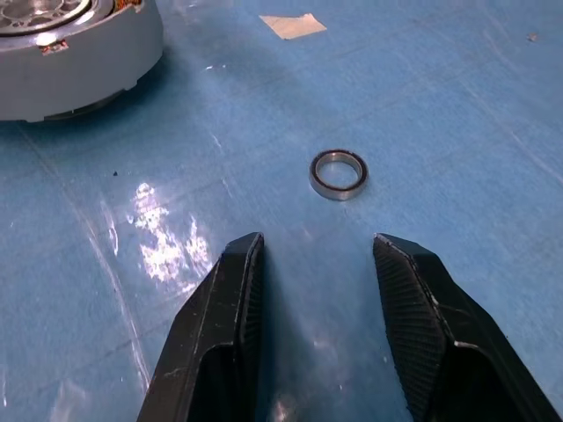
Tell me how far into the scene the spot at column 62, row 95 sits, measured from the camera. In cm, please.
Around 12.1 centimeters.
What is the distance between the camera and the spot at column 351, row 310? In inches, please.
3.9 inches, roughly.
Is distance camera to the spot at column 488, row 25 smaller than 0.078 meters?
no
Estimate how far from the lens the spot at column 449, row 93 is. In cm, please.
15.3 centimeters, roughly.
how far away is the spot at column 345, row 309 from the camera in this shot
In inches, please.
I'd say 3.9 inches.
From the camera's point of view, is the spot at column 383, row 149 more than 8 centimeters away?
yes
